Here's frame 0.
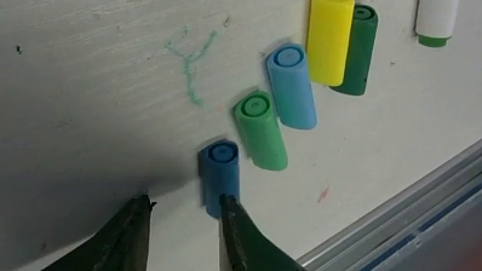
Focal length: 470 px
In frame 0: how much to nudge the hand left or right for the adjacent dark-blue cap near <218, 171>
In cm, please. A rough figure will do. 1 cm to the right
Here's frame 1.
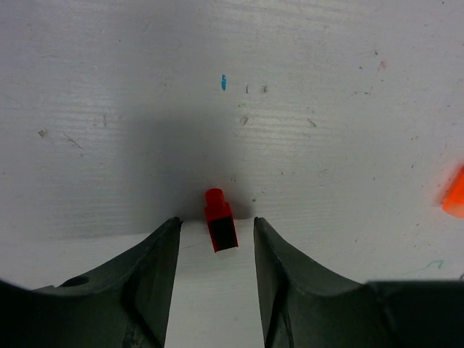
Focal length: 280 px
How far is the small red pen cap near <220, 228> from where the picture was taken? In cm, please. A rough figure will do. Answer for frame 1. approx. 14 cm
